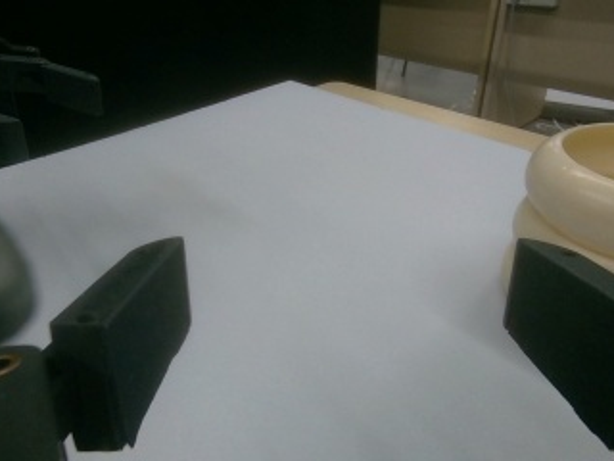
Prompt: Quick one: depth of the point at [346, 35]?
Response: 137.2 centimetres.

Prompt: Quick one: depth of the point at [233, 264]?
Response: 31.3 centimetres.

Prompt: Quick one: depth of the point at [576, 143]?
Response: 23.7 centimetres.

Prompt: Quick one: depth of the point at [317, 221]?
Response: 35.0 centimetres.

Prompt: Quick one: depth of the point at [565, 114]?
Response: 251.1 centimetres.

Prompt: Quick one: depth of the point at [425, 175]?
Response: 40.1 centimetres.

